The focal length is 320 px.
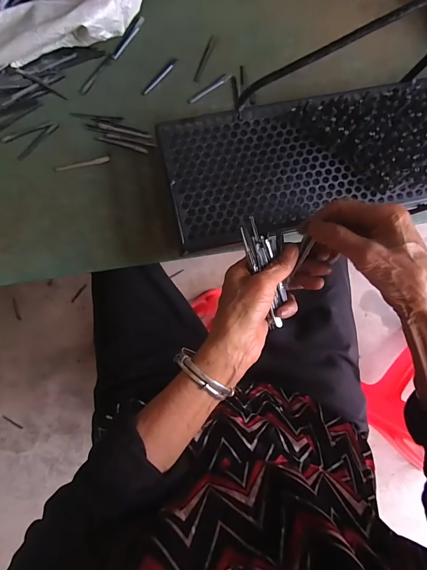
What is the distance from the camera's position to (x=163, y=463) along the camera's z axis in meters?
0.29

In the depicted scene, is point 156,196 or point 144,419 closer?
point 144,419

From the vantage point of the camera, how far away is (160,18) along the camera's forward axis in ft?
1.39

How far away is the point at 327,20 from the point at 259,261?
38.1 cm

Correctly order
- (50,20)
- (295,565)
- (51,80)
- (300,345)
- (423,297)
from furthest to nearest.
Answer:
(300,345) → (51,80) → (50,20) → (423,297) → (295,565)

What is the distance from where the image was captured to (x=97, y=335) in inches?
20.92

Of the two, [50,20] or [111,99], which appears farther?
[111,99]

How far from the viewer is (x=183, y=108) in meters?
0.42

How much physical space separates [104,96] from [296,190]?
10.80 inches

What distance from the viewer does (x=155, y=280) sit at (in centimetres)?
54.0

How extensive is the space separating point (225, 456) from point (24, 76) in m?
0.51

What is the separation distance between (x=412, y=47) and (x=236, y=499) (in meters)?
0.60

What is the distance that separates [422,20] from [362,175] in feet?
0.94

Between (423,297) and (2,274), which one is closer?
(423,297)

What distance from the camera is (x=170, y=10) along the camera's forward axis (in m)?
0.42

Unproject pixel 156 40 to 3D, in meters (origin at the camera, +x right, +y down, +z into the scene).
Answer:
(-0.074, -0.319, 0.423)

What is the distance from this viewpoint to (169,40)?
42.2 centimetres

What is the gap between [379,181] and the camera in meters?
0.37

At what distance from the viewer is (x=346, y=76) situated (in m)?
0.45

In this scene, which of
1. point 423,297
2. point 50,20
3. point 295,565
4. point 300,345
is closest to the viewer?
point 295,565

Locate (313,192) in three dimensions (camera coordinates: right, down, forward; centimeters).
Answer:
(11.5, -10.5, 37.0)

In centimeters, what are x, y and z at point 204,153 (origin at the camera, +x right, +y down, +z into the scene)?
(-1.0, -14.7, 36.3)

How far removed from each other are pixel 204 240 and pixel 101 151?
18.7cm
